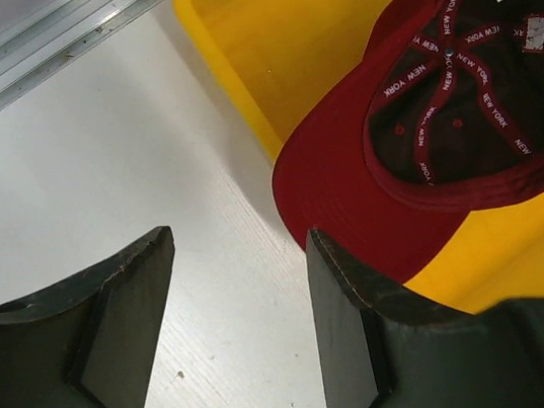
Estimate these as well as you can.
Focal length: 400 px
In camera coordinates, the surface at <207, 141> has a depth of 31.9cm.
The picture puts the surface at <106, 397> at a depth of 8.6cm.
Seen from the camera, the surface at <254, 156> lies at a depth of 33.0cm.
